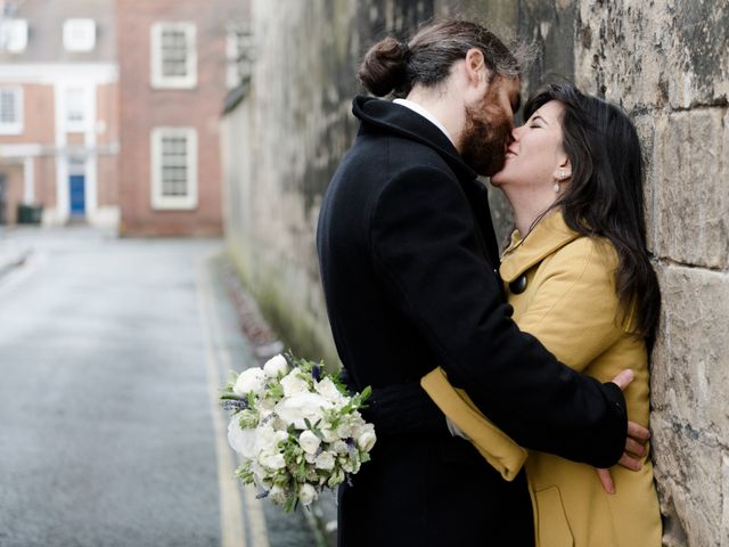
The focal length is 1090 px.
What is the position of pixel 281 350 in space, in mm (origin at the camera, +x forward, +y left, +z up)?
(11648, 881, -820)

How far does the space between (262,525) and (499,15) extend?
10.2ft

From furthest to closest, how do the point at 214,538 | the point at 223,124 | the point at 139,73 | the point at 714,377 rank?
the point at 139,73 > the point at 223,124 > the point at 214,538 > the point at 714,377

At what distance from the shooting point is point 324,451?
249 centimetres

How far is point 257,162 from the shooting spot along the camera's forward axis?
17.0 metres

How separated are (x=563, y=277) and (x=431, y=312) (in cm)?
37

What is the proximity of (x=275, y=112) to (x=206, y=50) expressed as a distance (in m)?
24.2

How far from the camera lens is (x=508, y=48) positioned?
2844 millimetres

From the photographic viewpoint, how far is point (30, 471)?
22.6 ft

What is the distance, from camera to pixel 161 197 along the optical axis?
37.4 metres

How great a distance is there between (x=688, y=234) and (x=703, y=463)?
0.52 m

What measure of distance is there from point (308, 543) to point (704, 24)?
3957 mm

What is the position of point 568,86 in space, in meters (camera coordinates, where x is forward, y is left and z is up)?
(2.83, -0.53, 0.49)

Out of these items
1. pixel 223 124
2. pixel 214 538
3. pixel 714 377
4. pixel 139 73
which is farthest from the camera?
pixel 139 73

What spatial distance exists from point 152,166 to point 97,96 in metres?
16.9

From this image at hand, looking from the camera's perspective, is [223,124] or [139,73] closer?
[223,124]

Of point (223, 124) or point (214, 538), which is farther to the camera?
point (223, 124)

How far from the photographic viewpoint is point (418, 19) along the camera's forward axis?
5734 millimetres

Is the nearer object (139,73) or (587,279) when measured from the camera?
(587,279)

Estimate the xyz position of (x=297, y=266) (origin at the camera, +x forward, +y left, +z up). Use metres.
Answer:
(10.81, 0.66, 0.07)

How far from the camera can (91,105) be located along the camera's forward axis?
5253 centimetres

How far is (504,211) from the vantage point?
4.22 metres

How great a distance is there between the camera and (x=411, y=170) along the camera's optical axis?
240cm
